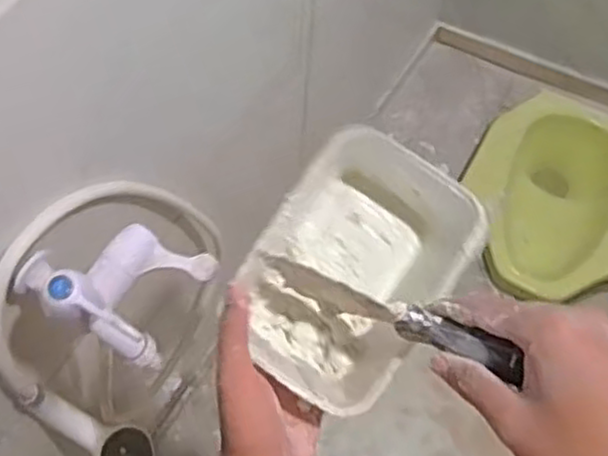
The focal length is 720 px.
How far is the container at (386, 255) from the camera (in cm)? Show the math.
Opposite edges: (428, 162), (276, 381)
True span ≈ 18.7 cm
Apparent span = √((428 - 276)² + (381 - 162)²) = 267 px
Distance from the camera = focal length × true span / apparent span = 720 × 18.7 / 267 = 50.4 cm
